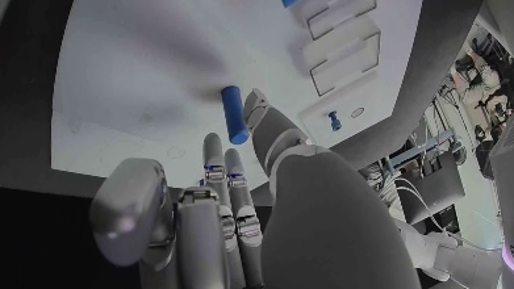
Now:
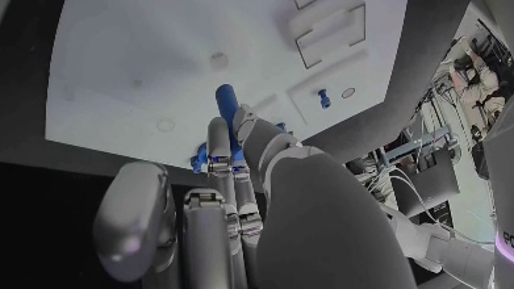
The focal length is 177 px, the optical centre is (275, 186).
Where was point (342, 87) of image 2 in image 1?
[352, 107]
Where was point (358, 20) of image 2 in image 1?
[371, 46]
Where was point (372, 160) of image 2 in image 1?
[377, 167]
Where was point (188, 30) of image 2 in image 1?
[199, 63]
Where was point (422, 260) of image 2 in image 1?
[430, 270]
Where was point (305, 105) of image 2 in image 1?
[315, 127]
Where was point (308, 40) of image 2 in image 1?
[322, 68]
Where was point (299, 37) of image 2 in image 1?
[313, 68]
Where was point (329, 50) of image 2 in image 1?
[342, 77]
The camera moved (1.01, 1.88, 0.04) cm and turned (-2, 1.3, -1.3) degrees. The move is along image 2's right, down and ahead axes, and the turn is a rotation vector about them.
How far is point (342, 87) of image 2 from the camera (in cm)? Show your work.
Match in image 1: (352, 107)
Lens distortion: too large to triangulate
Estimated depth ~ 22.9 cm
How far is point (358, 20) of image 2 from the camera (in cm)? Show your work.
Match in image 1: (371, 46)
Lens distortion: too large to triangulate
Estimated depth ~ 11.9 cm
